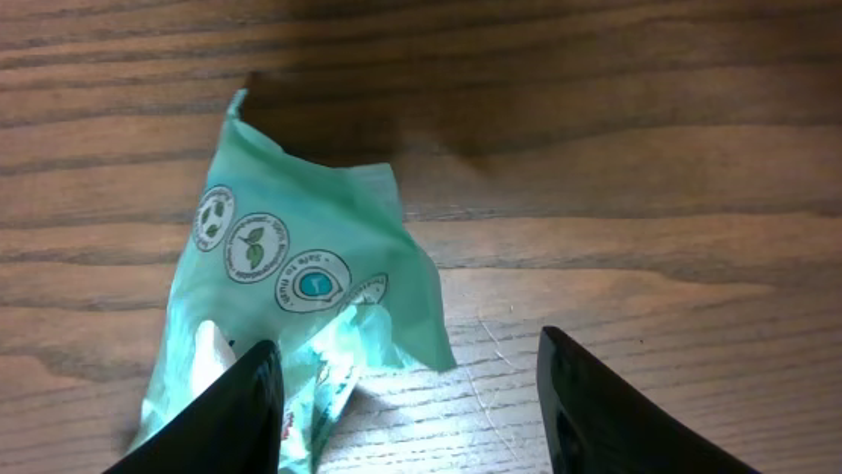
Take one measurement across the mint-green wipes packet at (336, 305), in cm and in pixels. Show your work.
True span ≈ 5.9 cm
Edges: (178, 266), (444, 332)
Apparent span = sqrt((444 - 178)^2 + (332 - 266)^2) = 274 px
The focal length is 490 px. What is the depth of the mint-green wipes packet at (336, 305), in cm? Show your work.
Distance = focal length * true span / apparent span = 490 * 5.9 / 274 = 10.6 cm
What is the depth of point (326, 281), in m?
0.096
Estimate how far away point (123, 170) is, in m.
0.129
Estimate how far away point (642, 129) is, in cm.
13.0
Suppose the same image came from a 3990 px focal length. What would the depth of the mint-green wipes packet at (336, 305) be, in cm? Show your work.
Distance = focal length * true span / apparent span = 3990 * 5.9 / 274 = 85.9 cm
